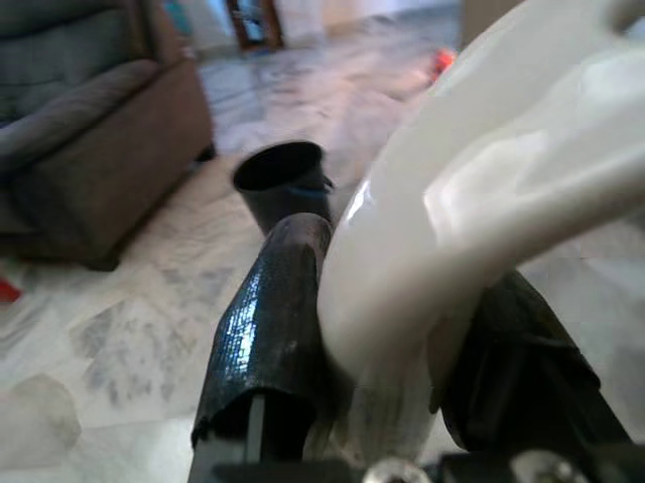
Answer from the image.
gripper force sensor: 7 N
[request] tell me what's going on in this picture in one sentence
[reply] a black gripper is holding a glossy white object above a marble-look floor, with a black bin-like container and a brown sofa or armchair behind it.
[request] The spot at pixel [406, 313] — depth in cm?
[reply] 6.7
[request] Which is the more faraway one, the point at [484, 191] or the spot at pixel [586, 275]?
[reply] spot at pixel [586, 275]
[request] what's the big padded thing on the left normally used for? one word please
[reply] sitting
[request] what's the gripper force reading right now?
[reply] 7 N
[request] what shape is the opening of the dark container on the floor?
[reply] round
